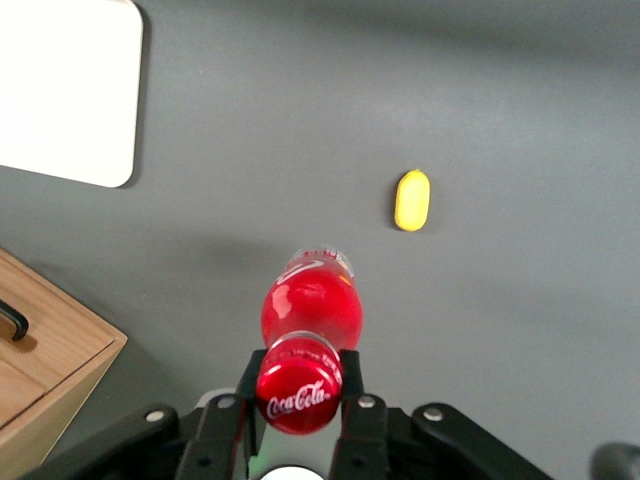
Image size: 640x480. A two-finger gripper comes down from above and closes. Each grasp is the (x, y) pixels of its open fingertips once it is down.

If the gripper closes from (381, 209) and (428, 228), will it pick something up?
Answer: Yes

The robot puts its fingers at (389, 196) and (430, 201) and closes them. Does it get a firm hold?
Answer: Yes

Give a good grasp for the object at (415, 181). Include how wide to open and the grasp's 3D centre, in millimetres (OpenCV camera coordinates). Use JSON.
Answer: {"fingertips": [[388, 198], [431, 200]], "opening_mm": 63, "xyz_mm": [123, -59, 559]}

